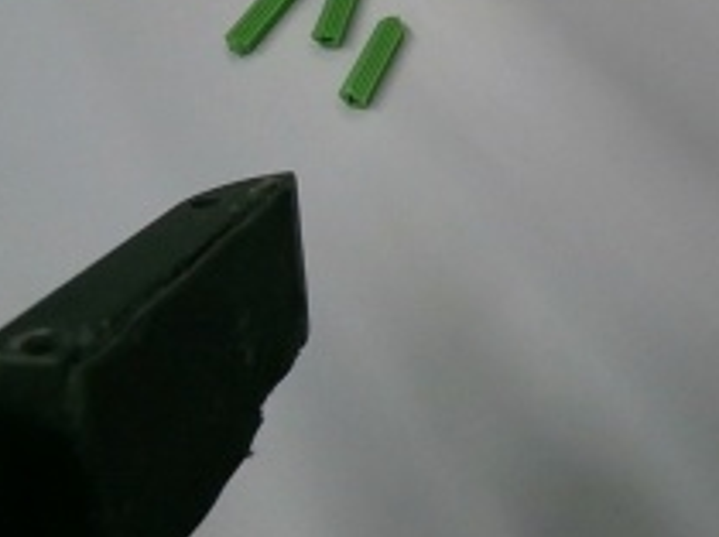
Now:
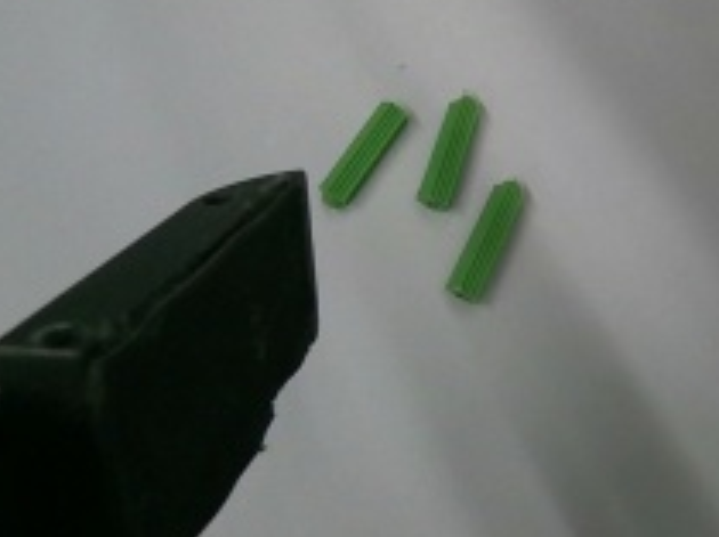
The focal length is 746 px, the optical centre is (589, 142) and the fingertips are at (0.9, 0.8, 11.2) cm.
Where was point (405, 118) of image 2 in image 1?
out of view
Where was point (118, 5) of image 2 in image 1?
out of view
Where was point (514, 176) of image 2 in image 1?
[395, 14]
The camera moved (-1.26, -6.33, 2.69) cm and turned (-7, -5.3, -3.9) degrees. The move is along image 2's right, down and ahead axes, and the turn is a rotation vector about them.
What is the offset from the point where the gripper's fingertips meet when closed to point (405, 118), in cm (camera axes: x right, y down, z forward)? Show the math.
In image 1: out of view, so can't triangulate
Depth by eye ≈ 16.3 cm
Right of the camera = (x - centre x) · depth / focal length = (405 - 589) · 16.3 / 746 = -4.0 cm
Down from the camera = (y - centre y) · depth / focal length = (118 - 142) · 16.3 / 746 = -0.5 cm
From the fingertips = (right, down, depth) - fingertips = (-4.0, -0.5, 16.3) - (0.9, 0.8, 11.2) = (-4.9, -1.3, 5.1) cm
Between the fingers? no
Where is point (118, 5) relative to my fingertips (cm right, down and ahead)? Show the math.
In image 1: out of view, so can't triangulate
Depth by eye ≈ 18.9 cm
Right of the camera ≈ -12.1 cm
Down from the camera ≈ -3.5 cm
From the fingertips = (right, down, depth) - fingertips = (-12.1, -3.5, 18.9) - (0.9, 0.8, 11.2) = (-13.0, -4.3, 7.7) cm
Between the fingers? no
